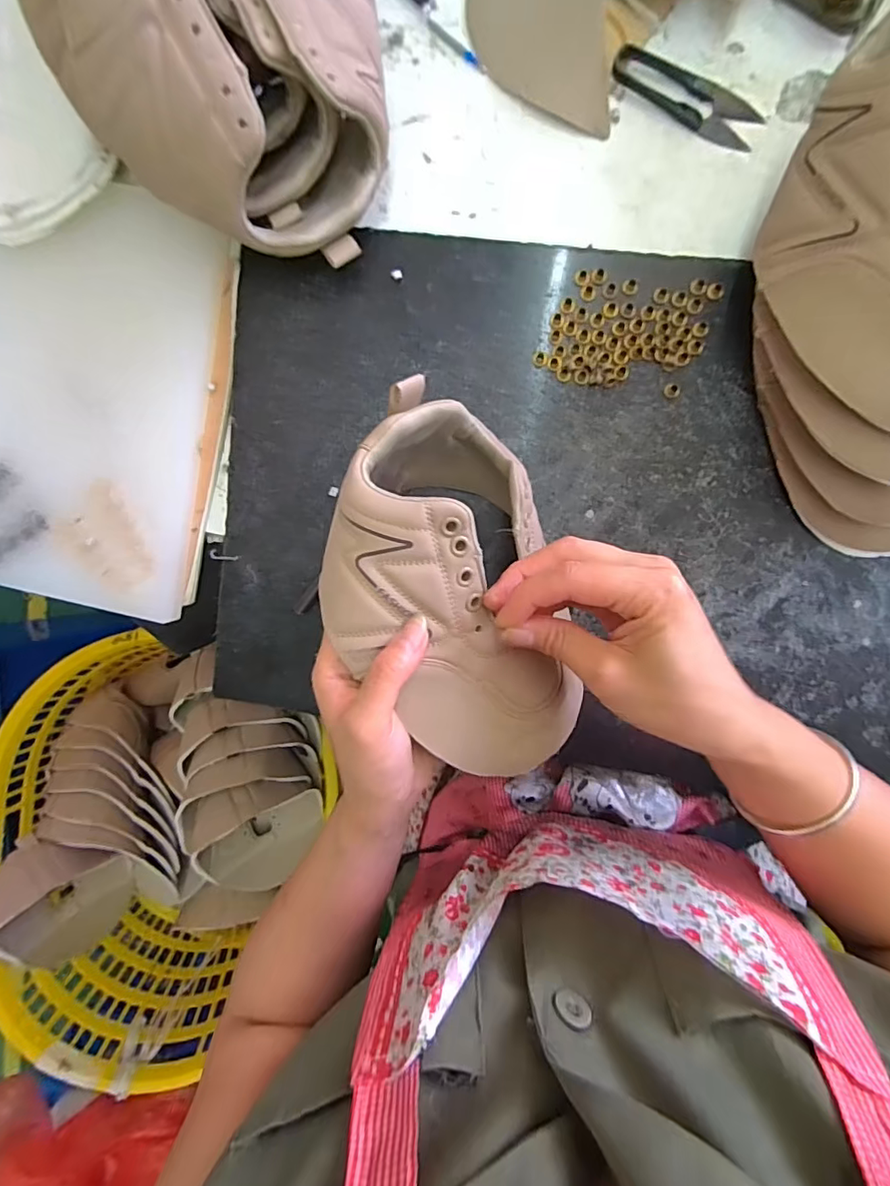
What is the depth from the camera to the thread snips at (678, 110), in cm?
33.0
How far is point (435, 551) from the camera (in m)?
0.243
